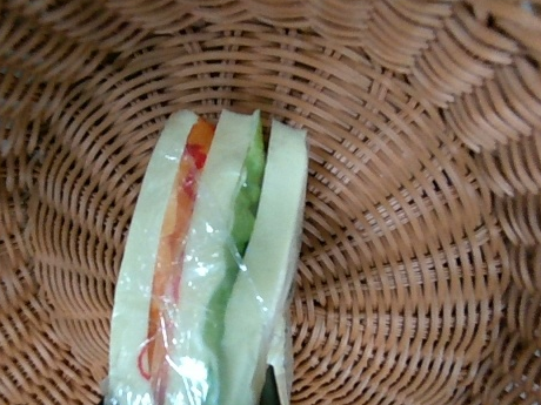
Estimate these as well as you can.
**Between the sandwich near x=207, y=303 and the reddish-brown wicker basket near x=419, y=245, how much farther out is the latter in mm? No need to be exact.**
52

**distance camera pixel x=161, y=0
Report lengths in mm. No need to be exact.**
155

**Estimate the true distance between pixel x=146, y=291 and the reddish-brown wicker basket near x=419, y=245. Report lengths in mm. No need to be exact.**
104

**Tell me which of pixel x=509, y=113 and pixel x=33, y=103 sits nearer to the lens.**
pixel x=509, y=113

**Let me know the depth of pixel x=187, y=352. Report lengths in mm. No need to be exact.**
120

